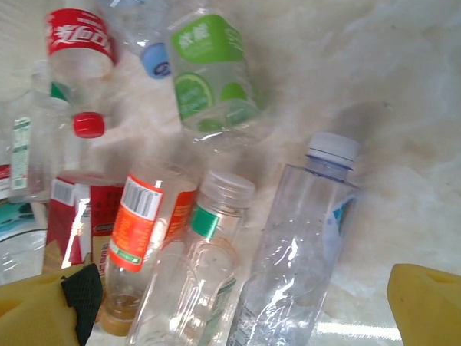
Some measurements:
For alignment with the red label near column 77, row 36, how should the TCP move across and up or down in its own frame? To center the red label near column 77, row 36 on the tool axis, the gripper moves 16.5 cm to the left and 5.8 cm up.
Left/right offset of the pale cap with respect to the end effector? To be in line with the pale cap, the fingertips should slide 5.8 cm to the right.
What's the spacing between the jaw tips and the green label near column 208, row 70? Measured at the fingertips, my distance to the green label near column 208, row 70 is 16.7 cm.
does the gripper need to shift left to line up with the barcode
(yes/no) Yes.
